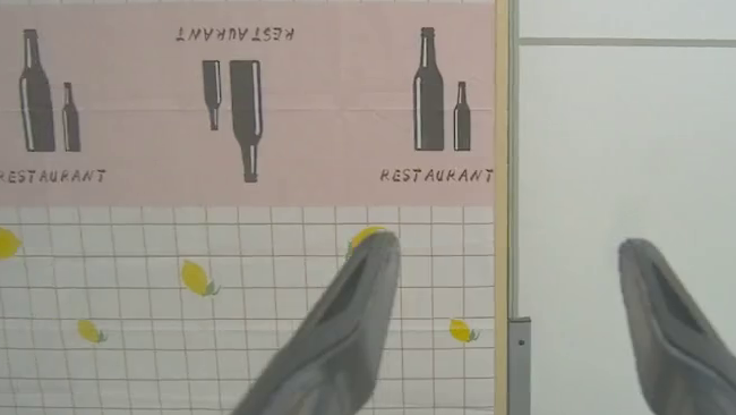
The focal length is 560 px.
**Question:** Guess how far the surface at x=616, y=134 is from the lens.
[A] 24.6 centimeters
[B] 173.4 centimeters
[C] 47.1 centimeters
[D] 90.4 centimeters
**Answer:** [D] 90.4 centimeters

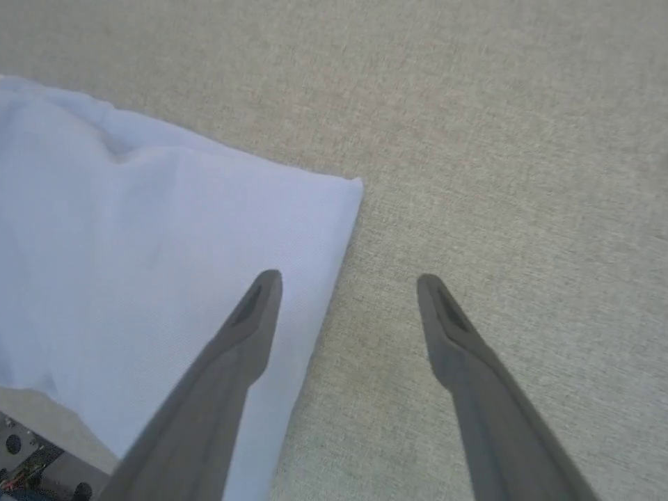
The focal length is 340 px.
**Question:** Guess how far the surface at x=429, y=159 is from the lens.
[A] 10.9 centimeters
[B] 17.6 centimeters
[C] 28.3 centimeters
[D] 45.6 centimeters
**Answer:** [B] 17.6 centimeters

